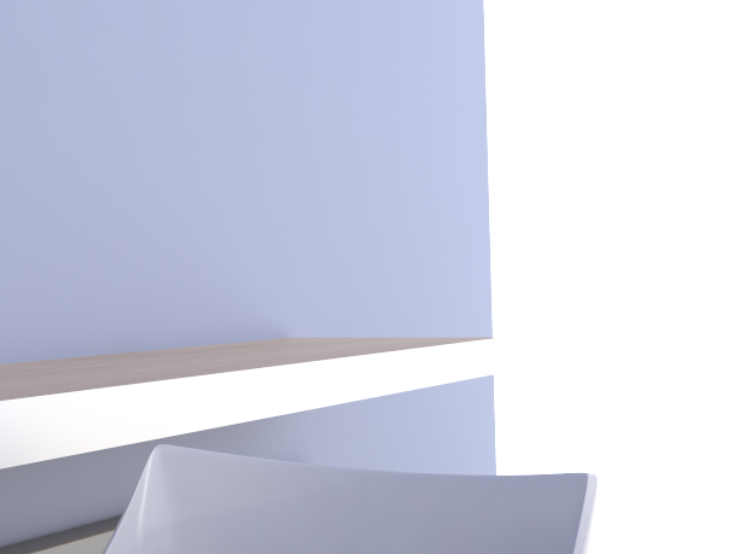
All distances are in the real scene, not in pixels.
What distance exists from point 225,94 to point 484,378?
116 cm

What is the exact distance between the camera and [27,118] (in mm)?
1593

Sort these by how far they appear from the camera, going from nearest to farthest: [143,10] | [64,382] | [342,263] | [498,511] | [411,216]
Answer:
[498,511], [64,382], [143,10], [342,263], [411,216]

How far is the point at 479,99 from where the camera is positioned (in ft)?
9.22

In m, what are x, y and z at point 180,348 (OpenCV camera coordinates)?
(-0.32, 0.12, 1.82)

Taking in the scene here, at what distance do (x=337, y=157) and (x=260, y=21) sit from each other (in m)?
0.34

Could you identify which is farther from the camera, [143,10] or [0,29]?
[143,10]

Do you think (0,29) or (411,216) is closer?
(0,29)

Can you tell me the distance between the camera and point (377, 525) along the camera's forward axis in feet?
3.04

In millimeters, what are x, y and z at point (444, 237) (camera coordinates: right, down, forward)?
(186, -97, 2633)

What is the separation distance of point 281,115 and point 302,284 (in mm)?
331

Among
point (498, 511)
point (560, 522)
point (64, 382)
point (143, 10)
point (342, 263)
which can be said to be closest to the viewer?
point (560, 522)

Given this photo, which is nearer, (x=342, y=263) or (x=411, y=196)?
(x=342, y=263)

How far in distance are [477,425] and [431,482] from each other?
1.87 metres

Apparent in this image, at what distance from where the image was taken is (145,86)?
1.80 meters

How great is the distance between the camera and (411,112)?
2.51 m

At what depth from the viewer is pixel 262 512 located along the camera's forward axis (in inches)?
38.3

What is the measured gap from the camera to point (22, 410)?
998mm

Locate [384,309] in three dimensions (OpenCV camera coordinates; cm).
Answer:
(3, 7, 239)

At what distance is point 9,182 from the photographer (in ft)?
5.12

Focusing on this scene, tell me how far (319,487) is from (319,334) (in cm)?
122

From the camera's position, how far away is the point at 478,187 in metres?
2.79

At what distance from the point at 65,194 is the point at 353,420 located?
2.85 ft
